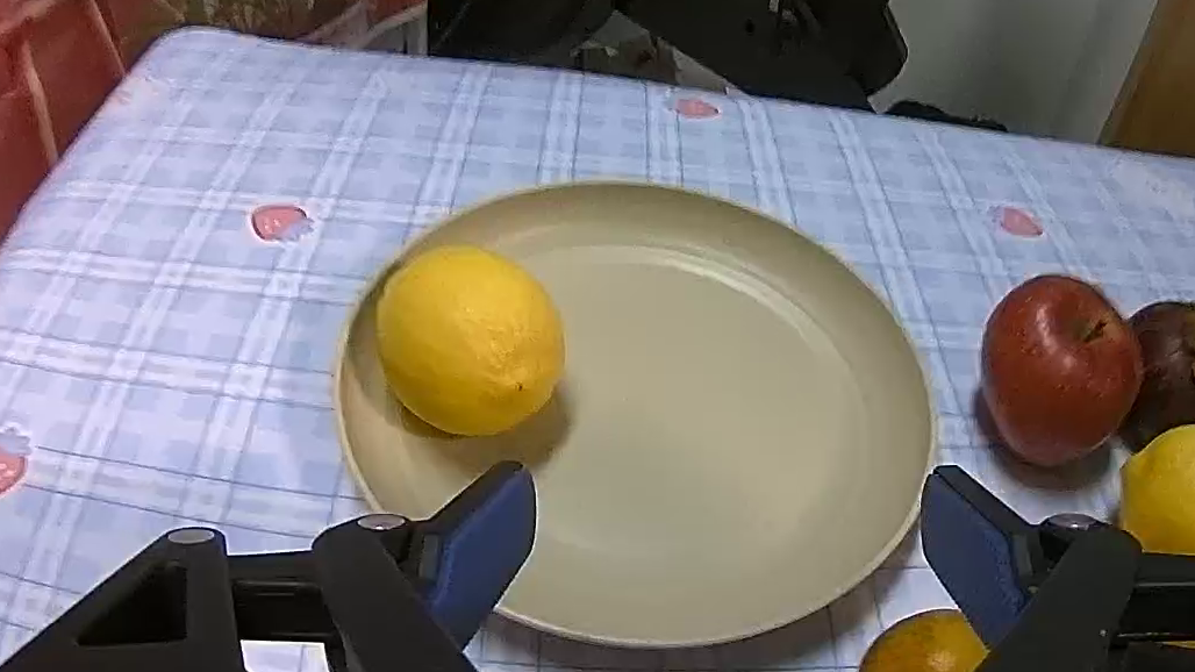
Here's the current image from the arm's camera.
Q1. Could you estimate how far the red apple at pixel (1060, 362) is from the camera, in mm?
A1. 265 mm

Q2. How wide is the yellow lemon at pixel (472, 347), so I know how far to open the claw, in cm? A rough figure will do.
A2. 5 cm

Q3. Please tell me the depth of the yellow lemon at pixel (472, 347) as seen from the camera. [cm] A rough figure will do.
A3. 23 cm

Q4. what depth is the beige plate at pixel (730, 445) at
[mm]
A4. 276 mm

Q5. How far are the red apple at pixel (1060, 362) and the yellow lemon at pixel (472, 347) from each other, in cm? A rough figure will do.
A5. 18 cm

